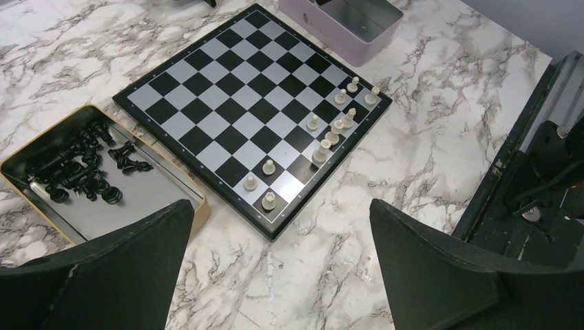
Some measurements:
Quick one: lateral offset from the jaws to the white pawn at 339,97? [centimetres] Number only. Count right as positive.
+7.5
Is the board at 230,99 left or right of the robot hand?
left
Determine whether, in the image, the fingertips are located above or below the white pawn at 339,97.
below
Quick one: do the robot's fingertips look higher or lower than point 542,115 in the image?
lower
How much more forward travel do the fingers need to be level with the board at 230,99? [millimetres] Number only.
259
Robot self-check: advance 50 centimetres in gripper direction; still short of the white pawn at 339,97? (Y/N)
N
